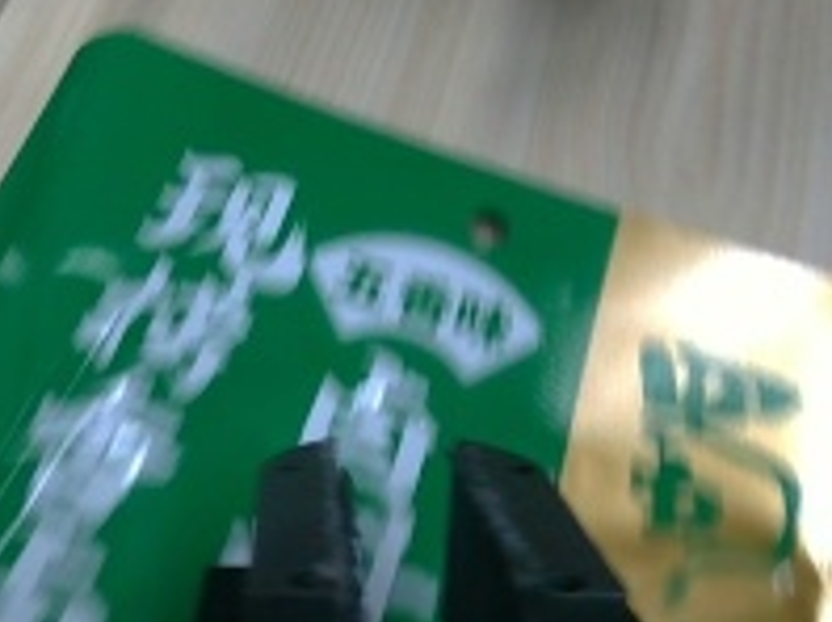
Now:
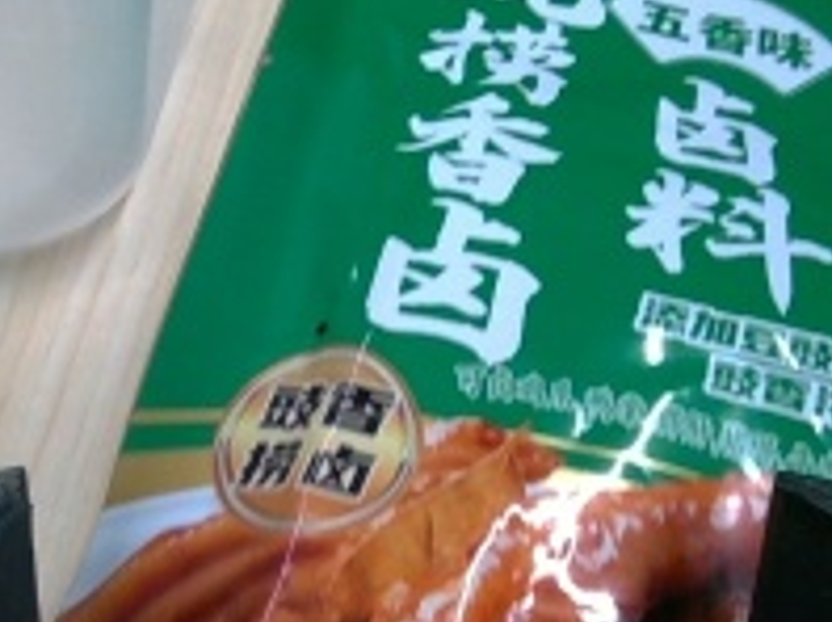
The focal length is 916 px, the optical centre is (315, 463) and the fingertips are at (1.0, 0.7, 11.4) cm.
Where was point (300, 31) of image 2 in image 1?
out of view
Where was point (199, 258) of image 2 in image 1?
out of view
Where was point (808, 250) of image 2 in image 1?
[413, 581]
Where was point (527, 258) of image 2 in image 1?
[105, 581]
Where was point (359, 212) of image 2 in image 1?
out of view
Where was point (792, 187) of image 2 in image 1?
[427, 501]
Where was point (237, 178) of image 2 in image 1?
out of view
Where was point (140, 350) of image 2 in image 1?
out of view
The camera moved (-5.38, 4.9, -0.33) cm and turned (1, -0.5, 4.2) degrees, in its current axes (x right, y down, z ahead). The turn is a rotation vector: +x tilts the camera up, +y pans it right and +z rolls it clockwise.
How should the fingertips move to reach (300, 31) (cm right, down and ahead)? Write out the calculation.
Match in image 1: out of view, so can't triangulate
Depth ~ 15.1 cm
Right of the camera = (x - centre x) * depth / focal length = (300 - 315) * 15.1 / 916 = -0.2 cm
Down from the camera = (y - centre y) * depth / focal length = (31 - 463) * 15.1 / 916 = -7.1 cm
From the fingertips = (right, down, depth) - fingertips = (-0.2, -7.1, 15.1) - (1.0, 0.7, 11.4) = (-1.2, -7.8, 3.7) cm
Between the fingers? no
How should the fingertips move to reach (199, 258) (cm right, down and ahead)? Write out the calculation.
Match in image 1: out of view, so can't triangulate
Depth ~ 12.8 cm
Right of the camera = (x - centre x) * depth / focal length = (199 - 315) * 12.8 / 916 = -1.6 cm
Down from the camera = (y - centre y) * depth / focal length = (258 - 463) * 12.8 / 916 = -2.9 cm
From the fingertips = (right, down, depth) - fingertips = (-1.6, -2.9, 12.8) - (1.0, 0.7, 11.4) = (-2.6, -3.6, 1.4) cm
Between the fingers? no
